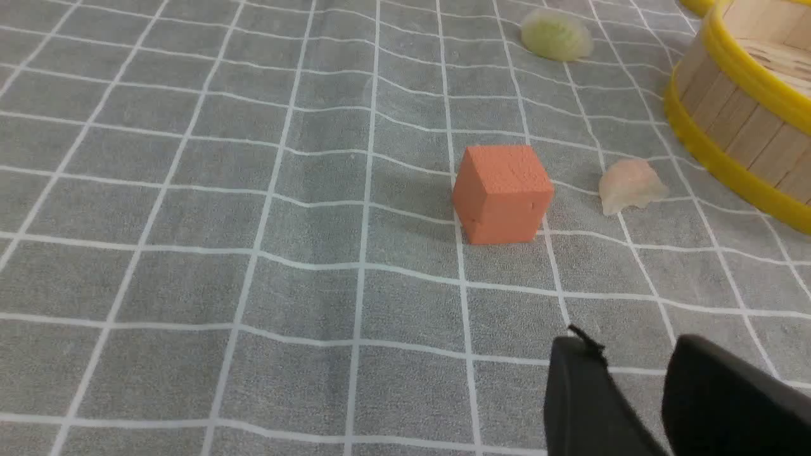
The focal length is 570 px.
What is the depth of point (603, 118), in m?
0.388
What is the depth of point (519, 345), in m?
0.247
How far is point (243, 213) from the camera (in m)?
0.270
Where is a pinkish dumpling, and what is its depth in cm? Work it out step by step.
Pixel: (630, 186)
Endpoints: (598, 191), (658, 176)
Apparent size = √((658 - 598)² + (191 - 176)²) = 62 px
Actual size ≈ 3.4 cm
Distance = focal length · actual size / apparent size = 570 · 3.4 / 62 = 31.3 cm
